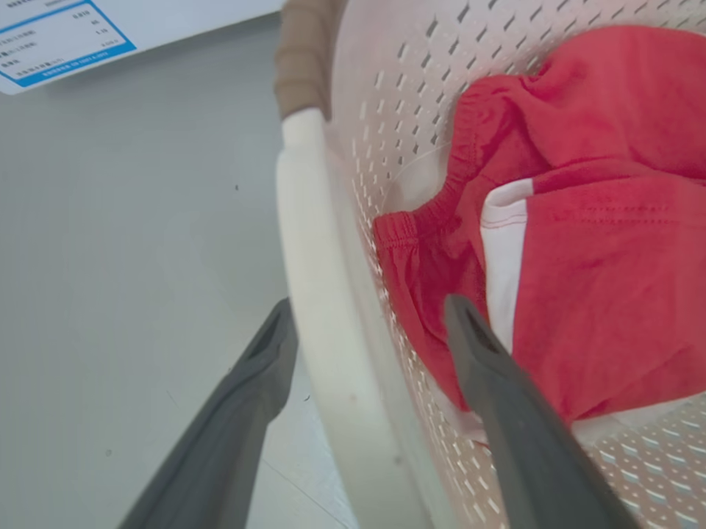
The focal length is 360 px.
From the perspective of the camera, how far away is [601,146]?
0.143 metres

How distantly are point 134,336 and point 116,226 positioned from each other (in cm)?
7.8

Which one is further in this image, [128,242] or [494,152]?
[128,242]

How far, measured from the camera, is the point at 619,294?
135mm

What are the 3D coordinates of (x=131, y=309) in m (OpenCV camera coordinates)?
(-0.152, 0.031, 0.254)

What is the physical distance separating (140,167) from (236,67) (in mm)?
97

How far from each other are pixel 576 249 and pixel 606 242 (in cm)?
1.1

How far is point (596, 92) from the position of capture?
0.480ft

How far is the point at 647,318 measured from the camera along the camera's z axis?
0.132 m

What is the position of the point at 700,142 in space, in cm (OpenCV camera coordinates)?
(15.4, -5.5, 14.6)

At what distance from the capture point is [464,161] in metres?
0.170

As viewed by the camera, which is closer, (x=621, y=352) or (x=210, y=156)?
(x=621, y=352)

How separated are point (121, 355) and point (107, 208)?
0.337 feet

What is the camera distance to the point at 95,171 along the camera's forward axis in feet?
0.851

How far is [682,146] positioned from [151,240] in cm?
31.2

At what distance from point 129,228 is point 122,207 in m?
0.015

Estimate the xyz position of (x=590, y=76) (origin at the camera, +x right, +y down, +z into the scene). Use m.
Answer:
(0.103, -0.082, 0.149)

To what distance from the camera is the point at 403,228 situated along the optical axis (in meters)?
0.154

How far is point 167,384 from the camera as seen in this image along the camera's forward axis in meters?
0.237

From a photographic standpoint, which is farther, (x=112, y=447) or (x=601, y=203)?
(x=112, y=447)

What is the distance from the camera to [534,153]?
0.160m
